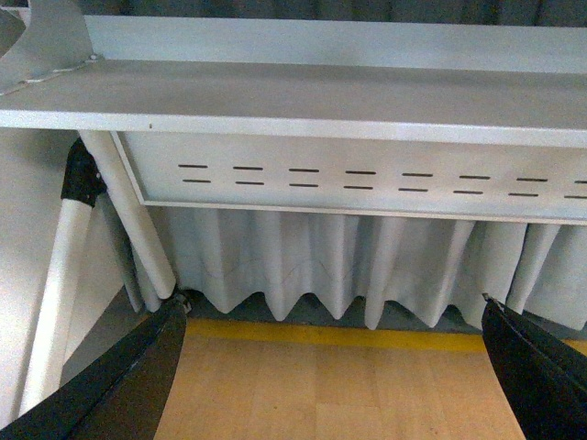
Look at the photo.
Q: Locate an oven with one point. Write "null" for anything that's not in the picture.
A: null
